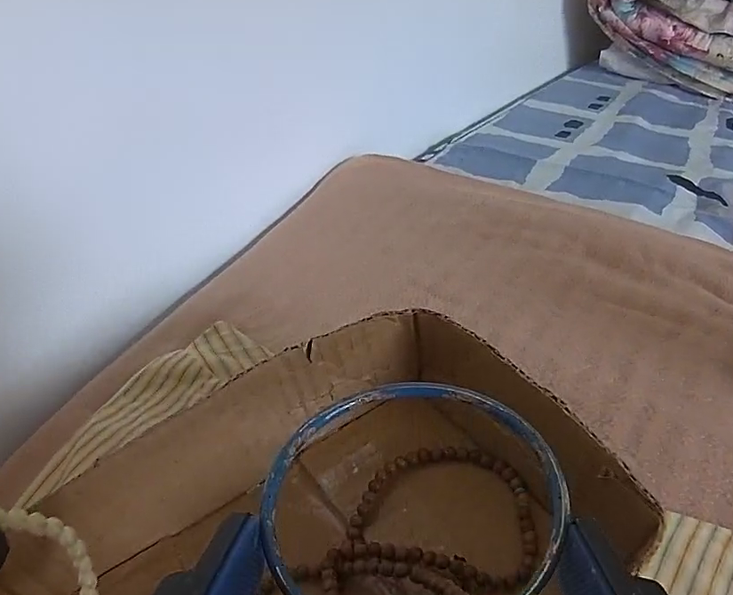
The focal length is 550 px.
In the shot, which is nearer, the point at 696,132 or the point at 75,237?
the point at 75,237

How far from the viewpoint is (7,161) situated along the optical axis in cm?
29.2

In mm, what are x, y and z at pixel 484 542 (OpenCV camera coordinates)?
(54, 111, 227)

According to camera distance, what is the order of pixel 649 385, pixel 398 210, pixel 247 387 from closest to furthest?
1. pixel 247 387
2. pixel 649 385
3. pixel 398 210

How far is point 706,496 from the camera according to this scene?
0.757 feet

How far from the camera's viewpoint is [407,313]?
273mm

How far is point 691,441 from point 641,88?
31.01 inches

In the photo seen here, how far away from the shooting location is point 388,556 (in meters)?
0.226

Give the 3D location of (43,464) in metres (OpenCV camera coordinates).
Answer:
(-0.217, 0.102, 0.304)

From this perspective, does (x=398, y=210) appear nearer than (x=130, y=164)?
No

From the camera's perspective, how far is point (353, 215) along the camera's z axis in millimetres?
486

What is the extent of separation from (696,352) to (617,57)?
0.797 metres

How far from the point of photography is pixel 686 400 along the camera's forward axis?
28.4 centimetres

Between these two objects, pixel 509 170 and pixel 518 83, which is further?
pixel 518 83

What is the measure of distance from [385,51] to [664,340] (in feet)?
1.353

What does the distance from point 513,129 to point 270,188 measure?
0.375 meters

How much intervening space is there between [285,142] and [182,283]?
6.24 inches

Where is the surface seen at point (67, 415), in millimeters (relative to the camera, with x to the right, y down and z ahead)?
(-212, 75, 337)

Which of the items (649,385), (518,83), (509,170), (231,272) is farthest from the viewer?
(518,83)

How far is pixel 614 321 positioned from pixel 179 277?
0.337 m

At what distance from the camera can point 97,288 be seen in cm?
37.5

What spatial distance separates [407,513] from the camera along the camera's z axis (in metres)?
0.243

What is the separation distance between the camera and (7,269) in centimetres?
31.2
